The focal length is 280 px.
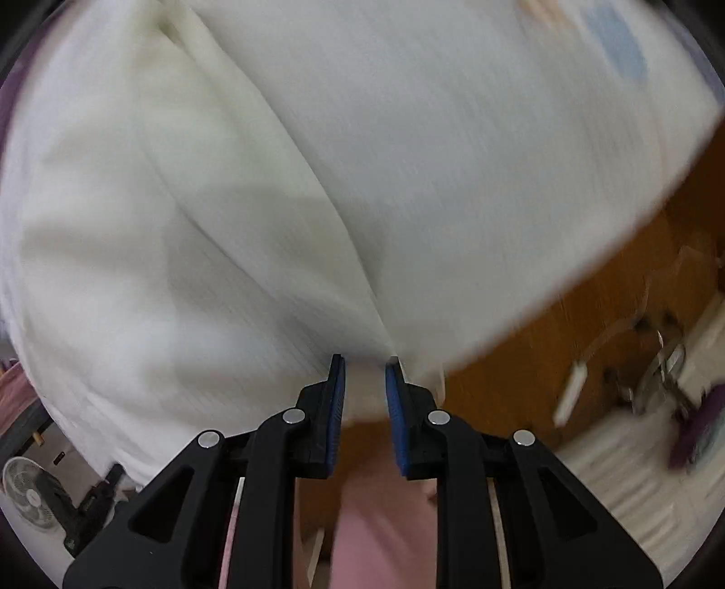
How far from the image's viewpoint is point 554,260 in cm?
14.3

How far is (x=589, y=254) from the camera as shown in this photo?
0.468 ft

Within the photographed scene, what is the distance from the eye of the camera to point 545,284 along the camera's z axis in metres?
0.146

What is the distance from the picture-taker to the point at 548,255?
0.142 metres

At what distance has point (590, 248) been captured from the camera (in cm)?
14.0
